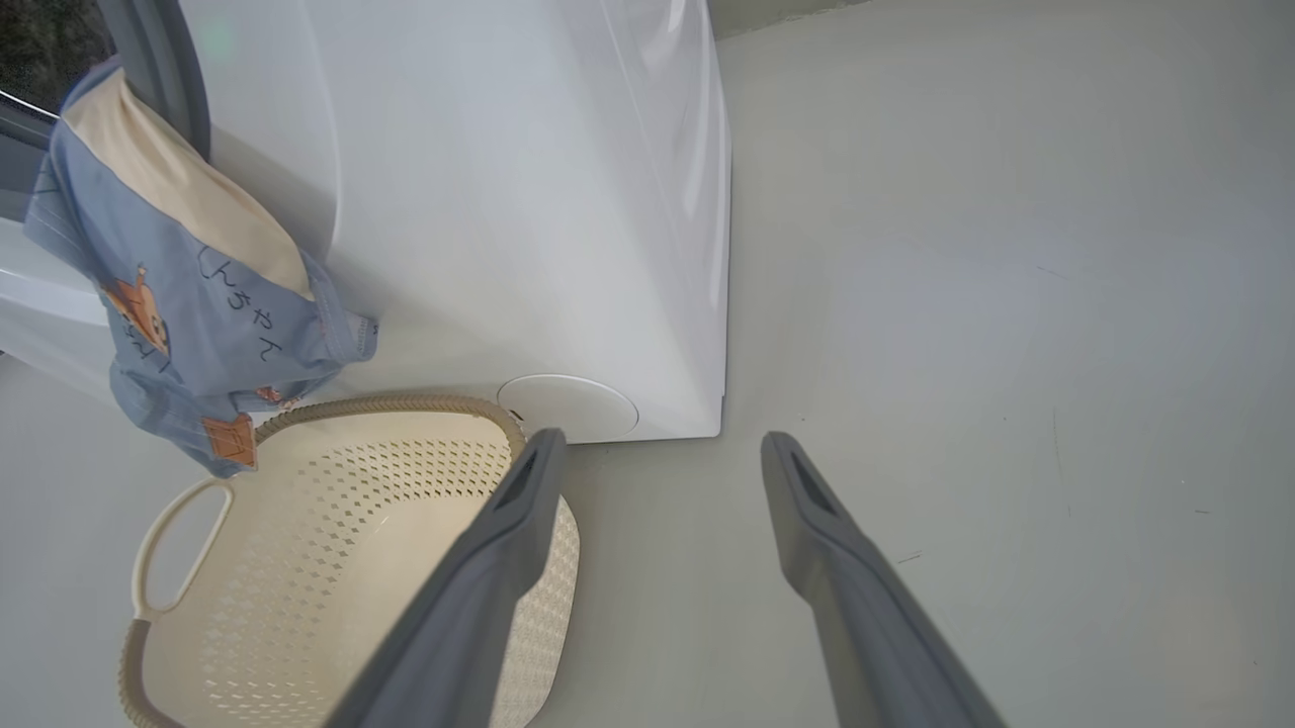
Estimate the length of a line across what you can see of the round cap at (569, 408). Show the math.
Real size ~ 11.0 cm
Edge pixels: (498, 390), (636, 425)
Size in pixels = sqrt((636 - 498)**2 + (425 - 390)**2) = 142 px
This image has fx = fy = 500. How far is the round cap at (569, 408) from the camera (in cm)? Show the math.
Distance from the camera = focal length * real size / size in pixels = 500 * 11.0 / 142 = 38.7 cm
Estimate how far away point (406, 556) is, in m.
0.45
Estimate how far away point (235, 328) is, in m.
0.23
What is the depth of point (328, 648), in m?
0.42
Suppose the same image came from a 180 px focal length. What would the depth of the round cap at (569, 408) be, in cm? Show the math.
Distance from the camera = focal length * real size / size in pixels = 180 * 11.0 / 142 = 13.9 cm
